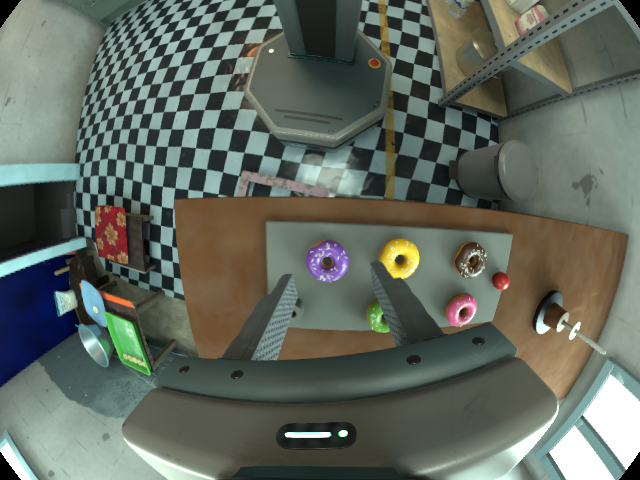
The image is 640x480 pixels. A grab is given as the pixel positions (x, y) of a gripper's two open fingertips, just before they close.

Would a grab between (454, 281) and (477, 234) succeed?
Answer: Yes

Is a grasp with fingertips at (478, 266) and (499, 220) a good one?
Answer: No

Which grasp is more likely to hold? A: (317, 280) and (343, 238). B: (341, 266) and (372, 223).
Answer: A

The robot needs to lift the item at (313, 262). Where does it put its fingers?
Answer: [[297, 256], [357, 259]]

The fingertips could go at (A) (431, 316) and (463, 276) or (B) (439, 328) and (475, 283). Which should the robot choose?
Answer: B

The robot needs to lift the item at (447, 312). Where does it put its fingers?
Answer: [[441, 324], [474, 288]]

